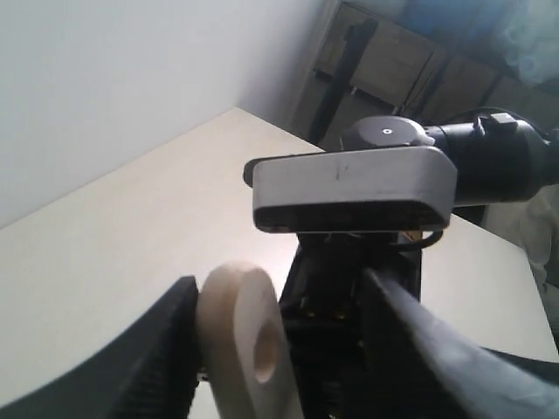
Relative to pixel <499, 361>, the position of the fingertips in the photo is higher.
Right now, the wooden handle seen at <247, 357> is 2 cm from the gripper tips.
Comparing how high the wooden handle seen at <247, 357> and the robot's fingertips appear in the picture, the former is lower.
